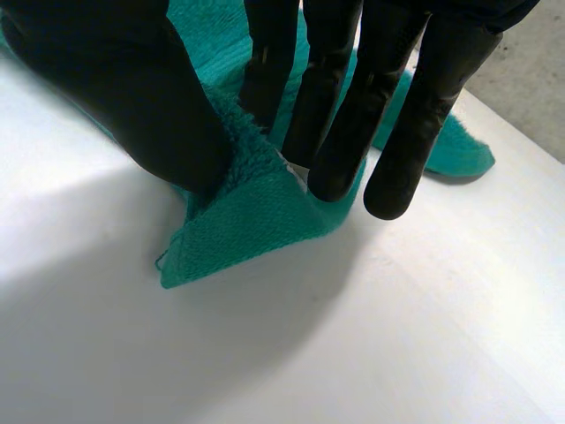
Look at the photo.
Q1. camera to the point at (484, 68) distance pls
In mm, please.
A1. 566 mm

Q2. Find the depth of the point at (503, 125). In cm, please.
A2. 54.0 cm

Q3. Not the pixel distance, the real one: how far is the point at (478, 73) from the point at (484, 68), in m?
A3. 0.011 m

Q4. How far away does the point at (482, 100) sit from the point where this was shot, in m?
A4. 0.581 m

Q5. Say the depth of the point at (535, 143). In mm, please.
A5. 553 mm

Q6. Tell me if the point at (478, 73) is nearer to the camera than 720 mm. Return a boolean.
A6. true

